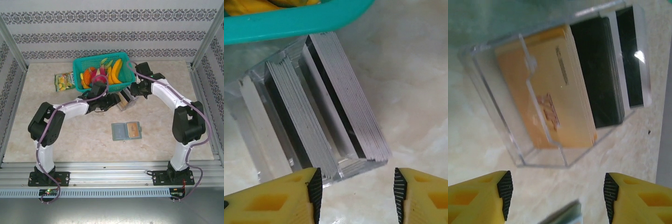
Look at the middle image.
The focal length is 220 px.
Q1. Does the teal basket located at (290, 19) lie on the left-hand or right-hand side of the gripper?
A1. Left, I think.

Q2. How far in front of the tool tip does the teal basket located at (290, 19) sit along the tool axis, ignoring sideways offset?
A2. Close to 1.8 inches.

